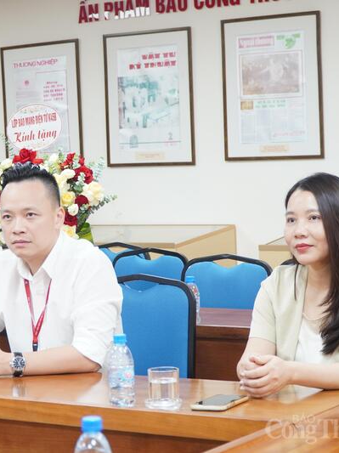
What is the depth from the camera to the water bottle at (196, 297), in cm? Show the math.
Edge pixels: (187, 276), (200, 321)
Real span parallel to the image plane: about 15.9 cm
Apparent span = sqrt((200 - 187)^2 + (321 - 276)^2) = 47 px
Focal length: about 1130 px
Depth = focal length * real span / apparent span = 1130 * 15.9 / 47 = 382.3 cm
